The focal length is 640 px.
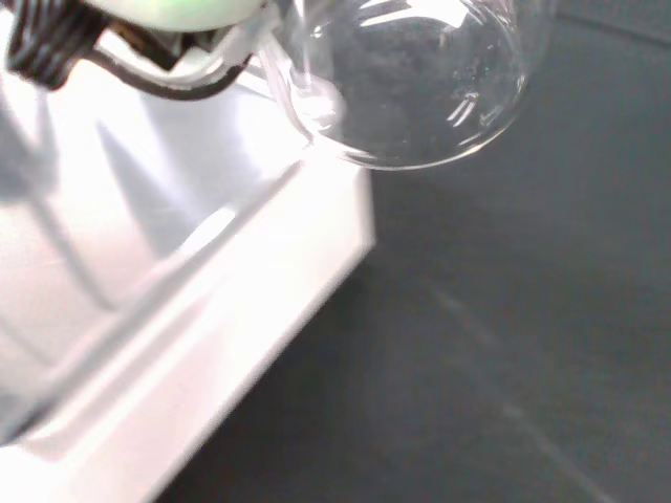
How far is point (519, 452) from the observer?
0.708ft

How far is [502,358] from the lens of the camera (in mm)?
237

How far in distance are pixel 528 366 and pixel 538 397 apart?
0.041 ft

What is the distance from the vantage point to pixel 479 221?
0.279 metres

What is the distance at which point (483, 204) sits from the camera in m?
0.285

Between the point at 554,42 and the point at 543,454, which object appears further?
the point at 554,42

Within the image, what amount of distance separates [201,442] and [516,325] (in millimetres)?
124

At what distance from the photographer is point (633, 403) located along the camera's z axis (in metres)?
0.224

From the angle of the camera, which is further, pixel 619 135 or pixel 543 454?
pixel 619 135

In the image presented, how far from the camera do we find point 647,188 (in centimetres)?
28.5

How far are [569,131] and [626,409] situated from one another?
0.143 meters

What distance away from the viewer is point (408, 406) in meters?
0.228

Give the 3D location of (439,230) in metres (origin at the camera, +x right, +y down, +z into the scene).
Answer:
(0.044, -0.010, 0.278)

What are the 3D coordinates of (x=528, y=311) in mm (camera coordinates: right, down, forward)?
(74, 23, 249)

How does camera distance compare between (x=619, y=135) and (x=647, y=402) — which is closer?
(x=647, y=402)

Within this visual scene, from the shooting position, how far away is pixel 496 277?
260 mm

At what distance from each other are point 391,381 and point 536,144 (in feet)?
0.472

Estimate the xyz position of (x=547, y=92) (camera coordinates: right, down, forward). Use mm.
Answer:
(107, -82, 330)

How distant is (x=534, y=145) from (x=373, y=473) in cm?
17.5

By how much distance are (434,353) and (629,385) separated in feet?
0.224

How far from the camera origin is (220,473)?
0.713 feet
